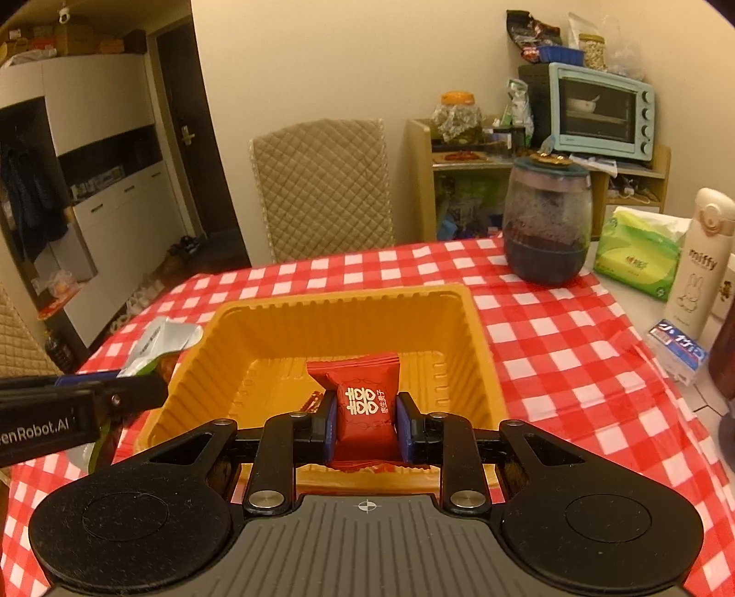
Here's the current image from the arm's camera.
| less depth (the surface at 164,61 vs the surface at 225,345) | the surface at 225,345 |
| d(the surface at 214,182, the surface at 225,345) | 2.9 m |
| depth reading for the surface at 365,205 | 1.1 m |
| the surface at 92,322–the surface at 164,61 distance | 2.3 m |
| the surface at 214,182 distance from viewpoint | 2.7 m |
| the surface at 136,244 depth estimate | 2.1 m |
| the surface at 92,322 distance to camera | 1.7 m |
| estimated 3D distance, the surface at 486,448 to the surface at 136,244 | 2.7 m |
